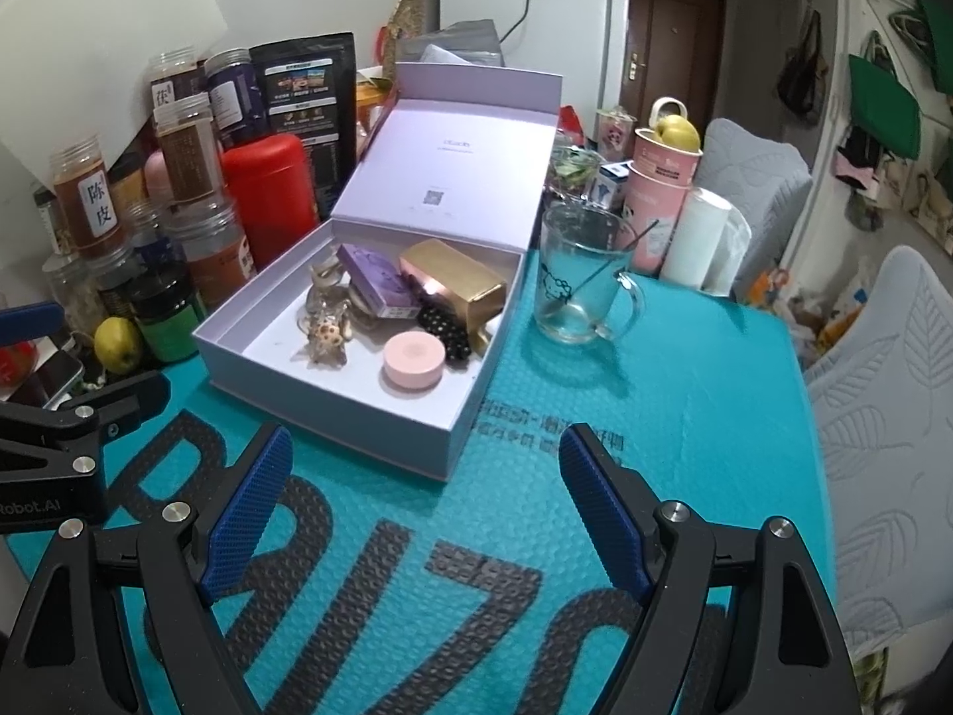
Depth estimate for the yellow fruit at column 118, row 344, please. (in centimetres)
31.1 centimetres.
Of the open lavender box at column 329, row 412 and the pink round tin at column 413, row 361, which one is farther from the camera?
The pink round tin.
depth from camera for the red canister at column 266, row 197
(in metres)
0.394 metres.
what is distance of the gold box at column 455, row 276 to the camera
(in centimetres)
34.6 centimetres.
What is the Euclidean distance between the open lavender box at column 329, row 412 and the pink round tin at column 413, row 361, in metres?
0.083 metres.
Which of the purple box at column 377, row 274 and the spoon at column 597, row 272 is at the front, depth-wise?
The spoon.
